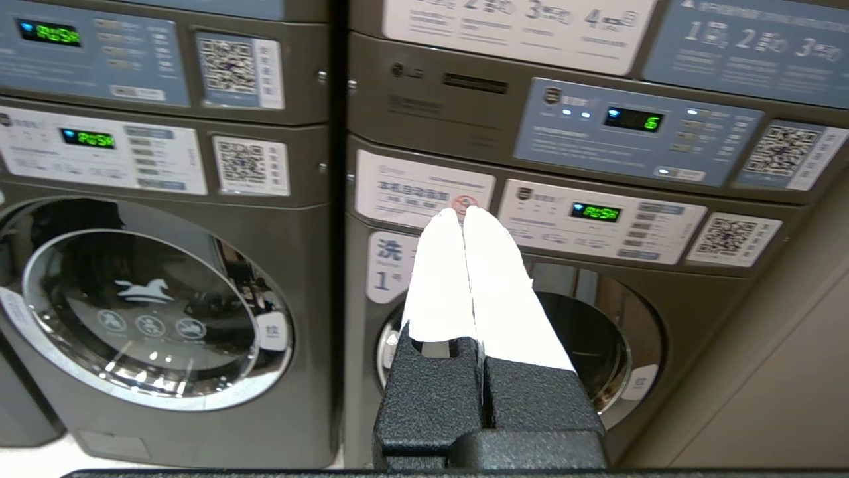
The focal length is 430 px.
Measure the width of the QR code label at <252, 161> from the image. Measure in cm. 9.9
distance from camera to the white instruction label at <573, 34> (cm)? 47.4
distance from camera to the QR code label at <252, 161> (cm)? 62.1
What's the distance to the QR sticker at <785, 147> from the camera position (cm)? 54.1
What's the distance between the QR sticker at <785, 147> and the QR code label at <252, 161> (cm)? 70.8
